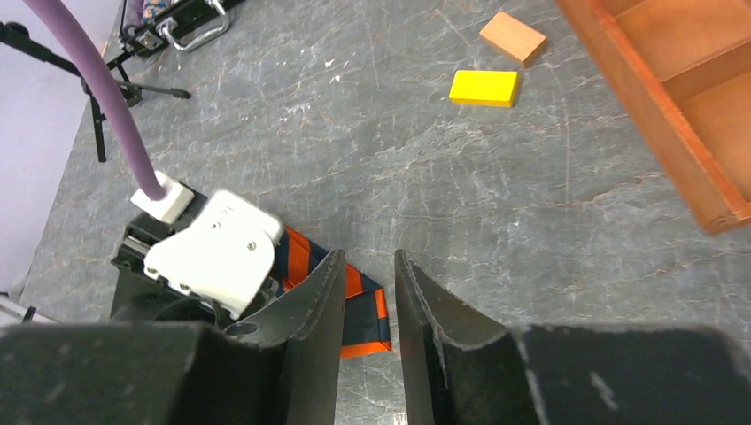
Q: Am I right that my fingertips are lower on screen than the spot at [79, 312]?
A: no
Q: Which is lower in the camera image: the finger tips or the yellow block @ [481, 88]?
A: the finger tips
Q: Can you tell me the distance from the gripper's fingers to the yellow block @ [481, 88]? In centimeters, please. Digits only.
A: 21.6
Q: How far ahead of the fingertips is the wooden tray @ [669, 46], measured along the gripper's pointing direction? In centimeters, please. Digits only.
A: 17.3
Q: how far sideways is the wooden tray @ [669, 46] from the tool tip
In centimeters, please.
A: right: 20.5
